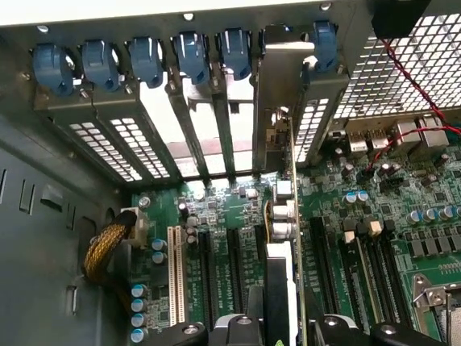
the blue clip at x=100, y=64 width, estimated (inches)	0.5
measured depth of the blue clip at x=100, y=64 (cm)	13.6
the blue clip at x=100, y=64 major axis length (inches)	0.8
